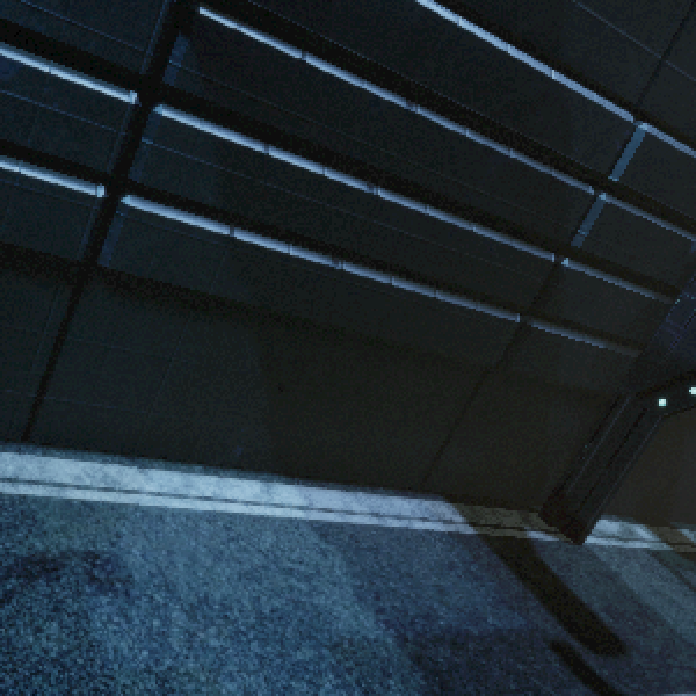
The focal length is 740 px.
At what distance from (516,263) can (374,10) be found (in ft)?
12.8

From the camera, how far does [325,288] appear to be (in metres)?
8.62

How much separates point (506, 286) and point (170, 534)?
17.4ft

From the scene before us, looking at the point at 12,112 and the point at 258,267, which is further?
the point at 258,267

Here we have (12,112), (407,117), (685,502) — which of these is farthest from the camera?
(685,502)

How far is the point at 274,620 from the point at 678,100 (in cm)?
818

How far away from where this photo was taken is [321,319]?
28.8ft

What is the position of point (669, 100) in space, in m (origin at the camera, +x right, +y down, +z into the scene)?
(4.02, -3.17, 10.13)

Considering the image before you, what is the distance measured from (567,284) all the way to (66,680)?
7.94 meters

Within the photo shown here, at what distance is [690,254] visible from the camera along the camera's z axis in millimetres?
11517

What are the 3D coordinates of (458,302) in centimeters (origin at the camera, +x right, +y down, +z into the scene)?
(134, -59, 977)

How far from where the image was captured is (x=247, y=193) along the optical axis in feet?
24.7

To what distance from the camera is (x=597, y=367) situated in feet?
38.7

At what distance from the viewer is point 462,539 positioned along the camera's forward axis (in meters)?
10.9

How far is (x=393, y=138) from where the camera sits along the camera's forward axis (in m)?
8.10

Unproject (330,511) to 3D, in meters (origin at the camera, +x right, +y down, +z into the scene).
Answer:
(-0.29, 2.13, 9.82)

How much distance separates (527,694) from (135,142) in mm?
7002

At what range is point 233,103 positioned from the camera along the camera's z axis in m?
7.02

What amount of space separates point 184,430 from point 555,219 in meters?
5.38

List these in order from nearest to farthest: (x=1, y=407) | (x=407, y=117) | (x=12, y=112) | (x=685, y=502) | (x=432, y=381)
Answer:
(x=12, y=112) < (x=1, y=407) < (x=407, y=117) < (x=432, y=381) < (x=685, y=502)

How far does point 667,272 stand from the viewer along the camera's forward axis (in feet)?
37.6

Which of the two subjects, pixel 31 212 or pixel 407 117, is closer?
pixel 31 212
